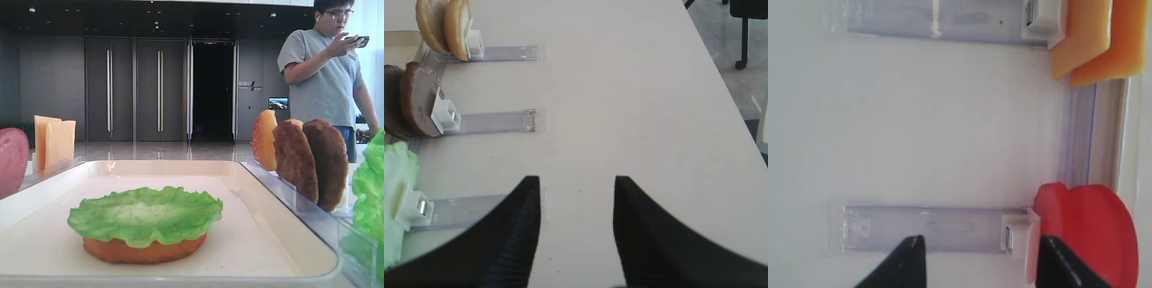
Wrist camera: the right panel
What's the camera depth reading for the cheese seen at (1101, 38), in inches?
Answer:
7.1 in
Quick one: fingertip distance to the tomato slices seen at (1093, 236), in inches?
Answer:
4.4 in
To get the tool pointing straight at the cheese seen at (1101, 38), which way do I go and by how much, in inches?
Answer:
Right 2.3 in, then up 2.4 in
